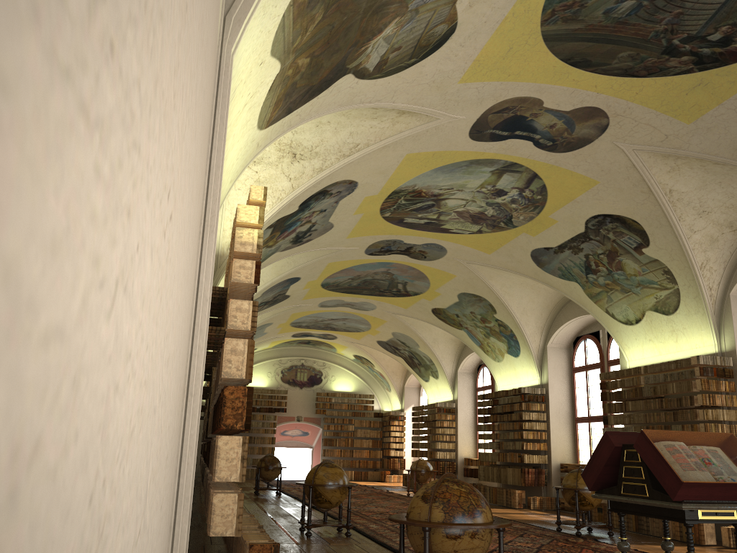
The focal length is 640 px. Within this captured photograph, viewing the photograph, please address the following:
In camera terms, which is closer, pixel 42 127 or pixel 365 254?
pixel 42 127

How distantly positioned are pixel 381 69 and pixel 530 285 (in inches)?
506

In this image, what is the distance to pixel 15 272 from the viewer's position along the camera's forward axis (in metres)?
0.34

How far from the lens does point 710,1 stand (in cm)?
837

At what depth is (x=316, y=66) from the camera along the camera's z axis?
23.1 ft

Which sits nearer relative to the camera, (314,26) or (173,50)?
(173,50)

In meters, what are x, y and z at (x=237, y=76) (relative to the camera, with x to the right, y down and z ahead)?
(-1.00, -1.62, 4.87)

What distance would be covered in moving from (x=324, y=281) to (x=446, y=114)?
11887 mm

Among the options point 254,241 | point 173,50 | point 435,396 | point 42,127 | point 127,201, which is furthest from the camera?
point 435,396

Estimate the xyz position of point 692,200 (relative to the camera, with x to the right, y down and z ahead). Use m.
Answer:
(6.57, -1.80, 12.95)

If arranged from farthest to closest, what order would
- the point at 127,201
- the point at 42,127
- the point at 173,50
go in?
the point at 173,50 → the point at 127,201 → the point at 42,127

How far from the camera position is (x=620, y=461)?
790 centimetres

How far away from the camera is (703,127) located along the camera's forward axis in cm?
1084

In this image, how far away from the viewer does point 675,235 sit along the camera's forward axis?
13641mm

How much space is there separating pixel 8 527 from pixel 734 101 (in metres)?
11.8

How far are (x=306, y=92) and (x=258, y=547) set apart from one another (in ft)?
17.0

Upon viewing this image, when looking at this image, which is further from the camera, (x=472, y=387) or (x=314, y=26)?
(x=472, y=387)

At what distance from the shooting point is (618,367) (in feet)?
62.8

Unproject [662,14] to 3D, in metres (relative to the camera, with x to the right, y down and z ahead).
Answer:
(3.99, -3.73, 8.66)

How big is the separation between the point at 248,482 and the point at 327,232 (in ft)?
60.8

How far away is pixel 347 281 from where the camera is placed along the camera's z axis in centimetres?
2259

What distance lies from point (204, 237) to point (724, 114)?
9.75 metres

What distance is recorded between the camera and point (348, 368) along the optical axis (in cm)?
3791
